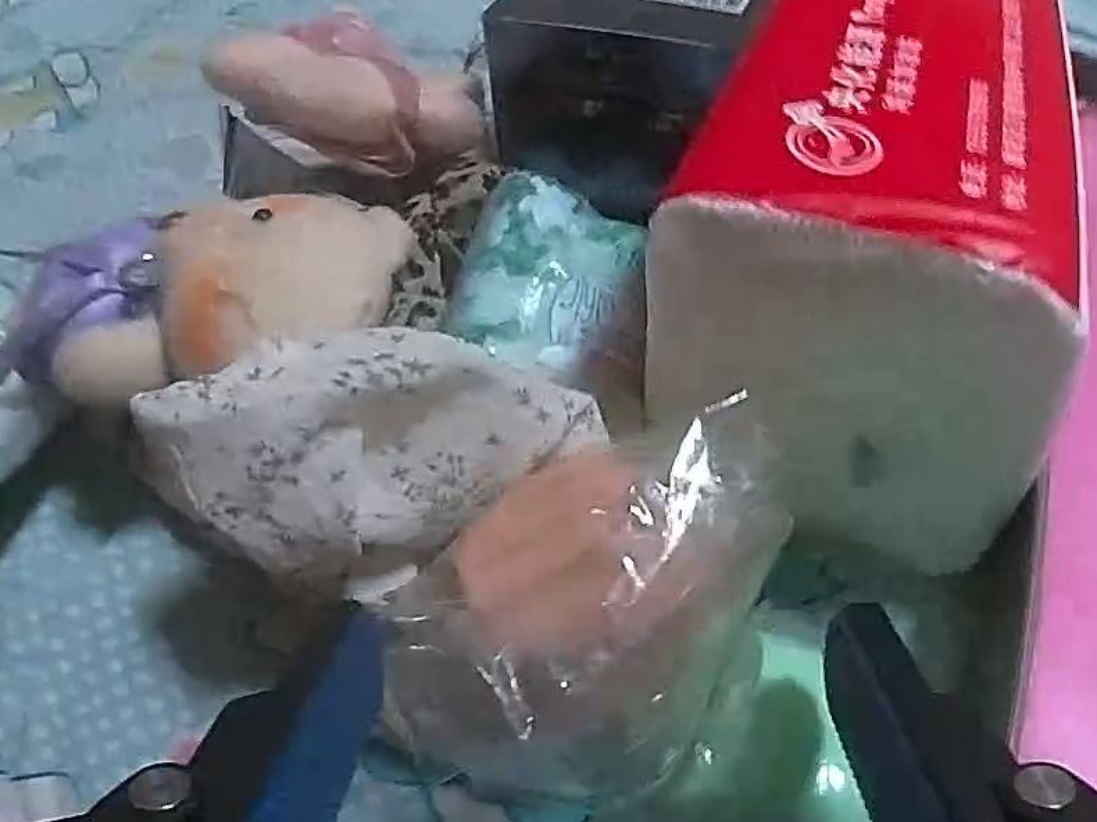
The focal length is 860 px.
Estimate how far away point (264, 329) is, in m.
0.14
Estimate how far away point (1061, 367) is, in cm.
12.3
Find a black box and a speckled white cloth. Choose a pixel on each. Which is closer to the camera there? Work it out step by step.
Black box: pixel (615, 42), depth ≈ 20.8 cm
Speckled white cloth: pixel (346, 454), depth ≈ 12.6 cm
Comparison: 12.6 < 20.8
Closer to the camera: speckled white cloth
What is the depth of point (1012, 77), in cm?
15.1
